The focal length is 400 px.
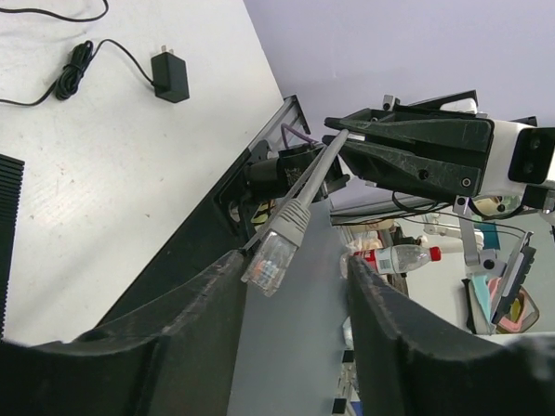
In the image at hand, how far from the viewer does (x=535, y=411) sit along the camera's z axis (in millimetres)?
28

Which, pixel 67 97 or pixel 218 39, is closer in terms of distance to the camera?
pixel 67 97

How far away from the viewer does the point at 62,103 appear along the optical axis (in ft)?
1.252

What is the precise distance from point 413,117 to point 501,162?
0.247 ft

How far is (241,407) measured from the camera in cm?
52.7

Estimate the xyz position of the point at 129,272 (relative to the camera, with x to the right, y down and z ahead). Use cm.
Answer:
(-14.7, 6.5, 41.3)

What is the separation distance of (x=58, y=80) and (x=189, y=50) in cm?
23.3

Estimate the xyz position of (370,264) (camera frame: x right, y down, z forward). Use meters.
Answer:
(0.213, 0.128, 0.903)

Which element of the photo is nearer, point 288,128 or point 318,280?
point 288,128

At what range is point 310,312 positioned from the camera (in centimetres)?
76.5

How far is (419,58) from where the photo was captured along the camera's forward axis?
74.0 cm

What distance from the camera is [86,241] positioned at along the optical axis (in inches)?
14.82

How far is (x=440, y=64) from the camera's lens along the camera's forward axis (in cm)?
73.5

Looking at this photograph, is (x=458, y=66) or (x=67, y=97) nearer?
(x=67, y=97)

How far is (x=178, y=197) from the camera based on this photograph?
49.5 cm

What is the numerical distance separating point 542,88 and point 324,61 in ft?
1.356

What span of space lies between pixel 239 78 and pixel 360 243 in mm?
520

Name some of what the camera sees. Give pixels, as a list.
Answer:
- clear plastic network plug (270, 256)
